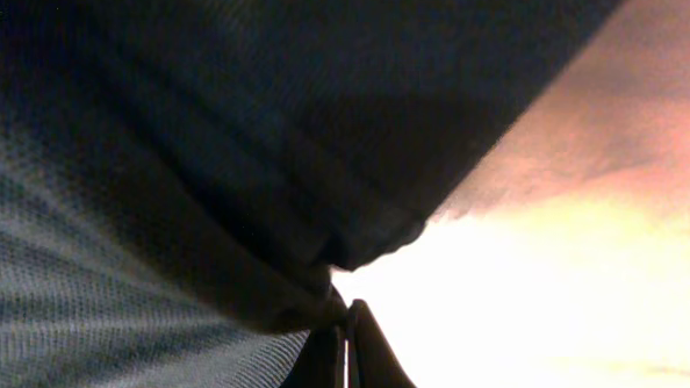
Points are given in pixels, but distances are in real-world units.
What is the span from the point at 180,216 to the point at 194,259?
0.01 m

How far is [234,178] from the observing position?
0.314 ft

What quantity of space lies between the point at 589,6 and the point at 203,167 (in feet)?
0.30

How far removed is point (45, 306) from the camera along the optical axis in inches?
4.05

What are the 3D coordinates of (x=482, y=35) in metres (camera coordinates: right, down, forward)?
(0.029, -0.033, 0.078)

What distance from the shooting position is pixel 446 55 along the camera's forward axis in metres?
0.08

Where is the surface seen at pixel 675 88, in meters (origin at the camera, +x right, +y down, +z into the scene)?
(0.067, -0.021, 0.076)

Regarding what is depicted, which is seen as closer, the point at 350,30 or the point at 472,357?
the point at 350,30

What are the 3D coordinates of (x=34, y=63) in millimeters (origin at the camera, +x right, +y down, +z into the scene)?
(-66, -28, 79)

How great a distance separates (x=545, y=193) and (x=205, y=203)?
0.08 meters

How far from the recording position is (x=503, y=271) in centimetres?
10.0

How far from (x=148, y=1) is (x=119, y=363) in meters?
0.10

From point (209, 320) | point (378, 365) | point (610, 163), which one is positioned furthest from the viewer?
point (209, 320)

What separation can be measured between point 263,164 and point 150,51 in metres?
0.04

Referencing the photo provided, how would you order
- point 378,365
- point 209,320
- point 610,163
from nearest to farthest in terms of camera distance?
point 378,365 → point 610,163 → point 209,320

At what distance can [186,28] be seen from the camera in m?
0.08

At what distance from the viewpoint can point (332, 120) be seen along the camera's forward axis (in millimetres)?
89

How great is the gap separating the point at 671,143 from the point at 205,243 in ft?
0.36

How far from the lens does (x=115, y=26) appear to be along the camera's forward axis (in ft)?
0.27

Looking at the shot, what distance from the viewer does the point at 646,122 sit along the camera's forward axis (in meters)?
0.08

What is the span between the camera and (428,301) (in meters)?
0.11

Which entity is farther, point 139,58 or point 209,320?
point 209,320
